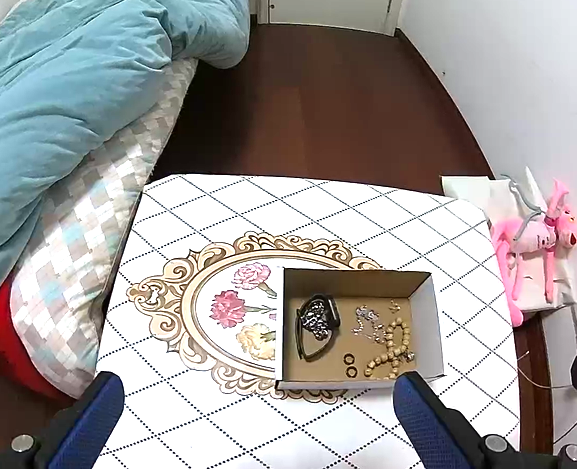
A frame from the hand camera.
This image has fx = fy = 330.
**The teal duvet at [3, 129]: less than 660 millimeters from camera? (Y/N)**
Y.

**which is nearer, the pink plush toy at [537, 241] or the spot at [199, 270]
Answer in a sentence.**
That's the spot at [199, 270].

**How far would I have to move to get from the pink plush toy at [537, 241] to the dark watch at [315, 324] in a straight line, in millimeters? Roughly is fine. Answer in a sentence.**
It's about 750 millimeters.

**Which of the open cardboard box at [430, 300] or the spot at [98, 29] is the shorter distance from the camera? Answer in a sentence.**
The open cardboard box at [430, 300] is closest.

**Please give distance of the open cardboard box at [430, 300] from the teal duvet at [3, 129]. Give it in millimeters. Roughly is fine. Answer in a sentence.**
I get 593 millimeters.

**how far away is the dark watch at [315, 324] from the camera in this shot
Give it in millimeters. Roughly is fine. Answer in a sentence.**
The dark watch at [315, 324] sits about 366 millimeters away.

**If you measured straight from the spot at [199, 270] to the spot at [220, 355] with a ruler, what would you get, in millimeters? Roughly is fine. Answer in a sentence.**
They're about 115 millimeters apart.

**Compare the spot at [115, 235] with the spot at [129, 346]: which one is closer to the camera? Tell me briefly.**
Looks like the spot at [129, 346].

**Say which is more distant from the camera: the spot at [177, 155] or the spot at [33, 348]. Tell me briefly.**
Farther: the spot at [177, 155]

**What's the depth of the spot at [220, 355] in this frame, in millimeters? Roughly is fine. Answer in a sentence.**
The depth is 351 millimeters.

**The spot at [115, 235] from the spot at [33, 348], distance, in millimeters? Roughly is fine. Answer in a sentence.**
The distance is about 208 millimeters.

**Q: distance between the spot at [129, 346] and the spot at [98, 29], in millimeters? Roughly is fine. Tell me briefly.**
About 568 millimeters, straight-line.

